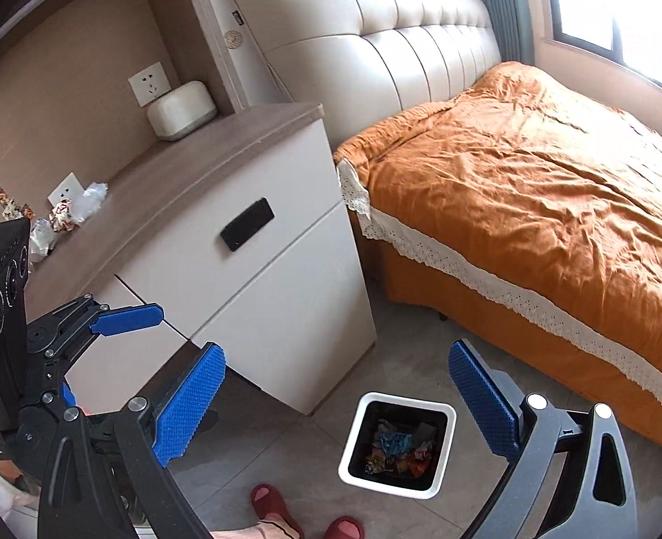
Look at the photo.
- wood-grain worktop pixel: [165, 184]
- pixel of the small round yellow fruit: Small round yellow fruit not visible
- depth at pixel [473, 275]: 54.8 cm
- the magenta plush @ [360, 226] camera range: Not in view
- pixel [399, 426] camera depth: 68.2 cm
